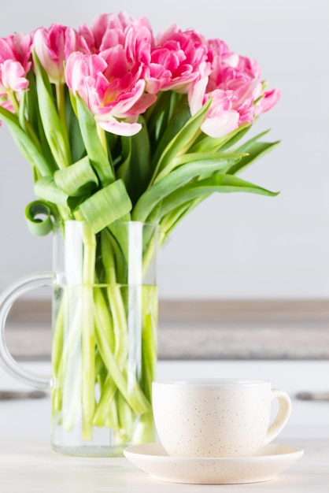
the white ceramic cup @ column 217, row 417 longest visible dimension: 108 mm
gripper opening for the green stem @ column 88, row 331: 10 mm
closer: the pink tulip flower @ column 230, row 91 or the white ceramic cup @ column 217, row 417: the white ceramic cup
